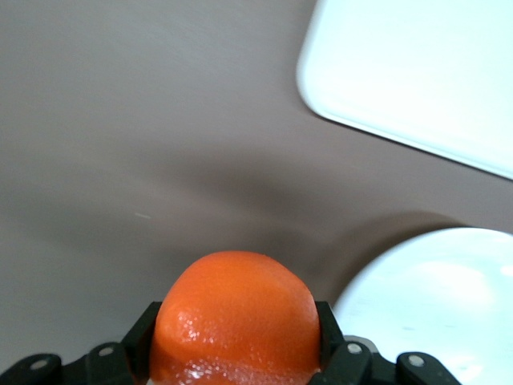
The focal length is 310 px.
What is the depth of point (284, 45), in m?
0.247
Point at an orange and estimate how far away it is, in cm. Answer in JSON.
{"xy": [237, 318], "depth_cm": 11.1}
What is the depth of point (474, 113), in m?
0.273
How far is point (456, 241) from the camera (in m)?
0.287
